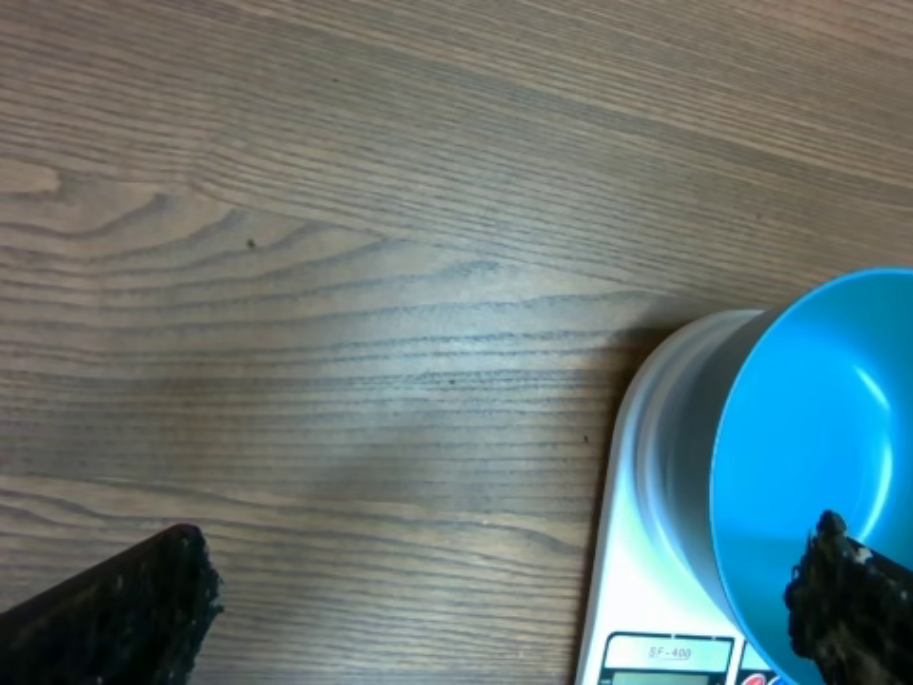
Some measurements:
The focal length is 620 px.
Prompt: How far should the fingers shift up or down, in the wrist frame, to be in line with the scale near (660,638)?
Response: Down 17.8 cm

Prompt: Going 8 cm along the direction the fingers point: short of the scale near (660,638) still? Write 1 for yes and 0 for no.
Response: 1

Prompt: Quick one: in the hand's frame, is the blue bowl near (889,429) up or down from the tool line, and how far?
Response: Down 9.6 cm

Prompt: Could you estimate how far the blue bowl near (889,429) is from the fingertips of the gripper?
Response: Approx. 27.1 cm

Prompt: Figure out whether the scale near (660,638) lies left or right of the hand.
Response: Right

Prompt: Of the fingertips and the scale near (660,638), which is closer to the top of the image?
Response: The fingertips

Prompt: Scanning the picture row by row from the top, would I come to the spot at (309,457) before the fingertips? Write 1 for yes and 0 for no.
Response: 1

